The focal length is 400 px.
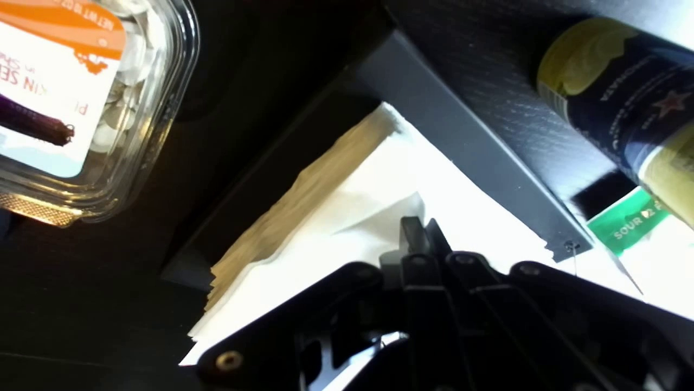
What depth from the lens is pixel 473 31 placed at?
23.1 centimetres

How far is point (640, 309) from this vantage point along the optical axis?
0.335 feet

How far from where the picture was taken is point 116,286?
1.114 feet

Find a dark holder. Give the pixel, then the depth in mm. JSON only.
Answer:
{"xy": [471, 142], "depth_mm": 232}

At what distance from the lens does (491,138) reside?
231mm

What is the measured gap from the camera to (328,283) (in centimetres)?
11.4

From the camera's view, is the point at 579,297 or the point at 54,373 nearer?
the point at 579,297

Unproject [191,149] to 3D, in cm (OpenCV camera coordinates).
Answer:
(-10.6, -3.3, 26.6)

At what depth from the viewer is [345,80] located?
204 mm

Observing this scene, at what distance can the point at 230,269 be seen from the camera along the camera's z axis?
0.26m

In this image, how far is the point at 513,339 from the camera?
86mm

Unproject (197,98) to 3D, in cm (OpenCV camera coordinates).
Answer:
(-9.4, -6.2, 24.5)

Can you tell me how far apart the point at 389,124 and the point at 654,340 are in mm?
137

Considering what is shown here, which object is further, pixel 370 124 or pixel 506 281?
pixel 370 124

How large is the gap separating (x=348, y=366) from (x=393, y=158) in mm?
109

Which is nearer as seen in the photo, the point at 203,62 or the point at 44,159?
the point at 44,159

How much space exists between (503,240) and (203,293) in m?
0.26

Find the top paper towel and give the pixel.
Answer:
(380,220)

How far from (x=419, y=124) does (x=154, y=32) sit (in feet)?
0.45
